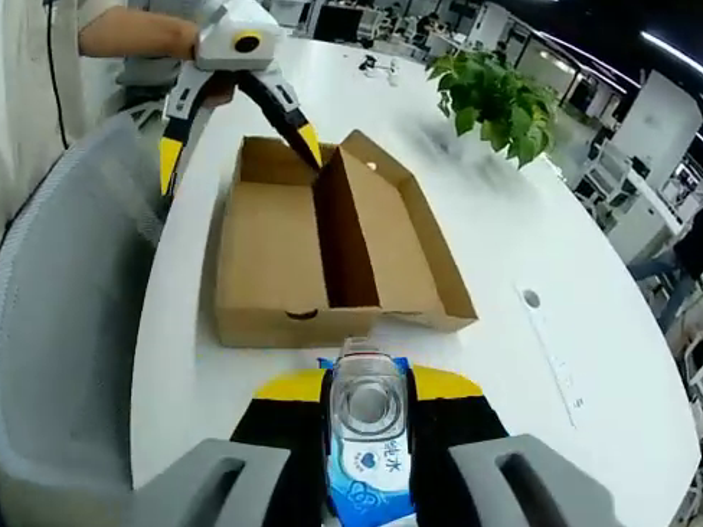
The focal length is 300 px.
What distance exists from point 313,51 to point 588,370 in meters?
1.56

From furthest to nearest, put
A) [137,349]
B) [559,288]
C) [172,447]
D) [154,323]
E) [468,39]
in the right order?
[468,39] → [559,288] → [154,323] → [137,349] → [172,447]

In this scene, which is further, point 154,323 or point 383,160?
point 383,160

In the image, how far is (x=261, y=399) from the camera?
0.08m

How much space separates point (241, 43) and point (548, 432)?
582 mm

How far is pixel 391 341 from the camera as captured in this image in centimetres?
36.4

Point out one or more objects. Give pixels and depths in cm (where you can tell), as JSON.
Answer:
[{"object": "brown cardboard shoe box", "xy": [324, 249], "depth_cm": 43.0}, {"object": "clear plastic bottle", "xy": [368, 403]}, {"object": "grey mesh chair", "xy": [51, 329]}, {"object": "blue soft wipes pack", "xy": [375, 473], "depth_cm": 23.0}, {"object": "potted plant", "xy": [490, 105], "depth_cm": 57.3}]

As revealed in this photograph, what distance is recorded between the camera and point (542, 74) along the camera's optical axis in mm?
4302

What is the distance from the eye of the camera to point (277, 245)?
411 millimetres

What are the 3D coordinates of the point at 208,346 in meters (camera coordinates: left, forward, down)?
(0.158, 0.301, 0.094)

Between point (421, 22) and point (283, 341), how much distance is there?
721.0 cm

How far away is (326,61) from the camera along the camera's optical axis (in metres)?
1.09

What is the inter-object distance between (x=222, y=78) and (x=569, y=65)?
6.73 metres

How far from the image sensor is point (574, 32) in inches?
126.88

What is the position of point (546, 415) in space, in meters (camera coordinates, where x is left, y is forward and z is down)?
(-0.275, 0.332, 0.229)

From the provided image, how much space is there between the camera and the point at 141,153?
345mm

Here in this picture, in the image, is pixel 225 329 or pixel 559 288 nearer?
pixel 225 329

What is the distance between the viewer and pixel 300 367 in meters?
0.32
